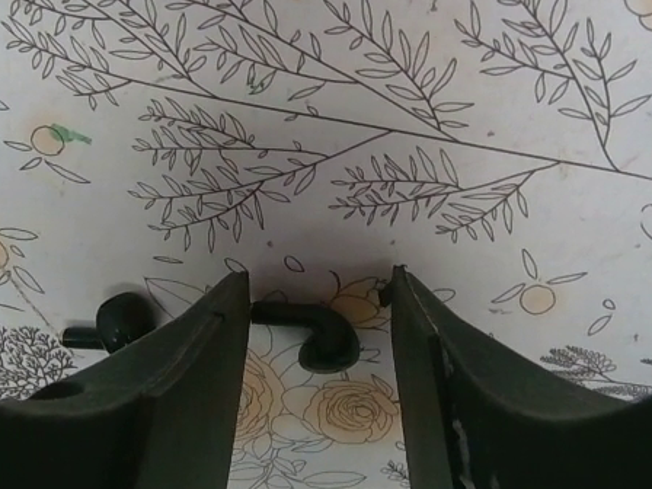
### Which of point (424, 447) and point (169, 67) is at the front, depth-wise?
point (424, 447)

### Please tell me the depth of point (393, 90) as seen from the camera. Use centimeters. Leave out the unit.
12.8

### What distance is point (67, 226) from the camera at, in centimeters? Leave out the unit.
15.2

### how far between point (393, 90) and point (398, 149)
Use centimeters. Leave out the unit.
1.4

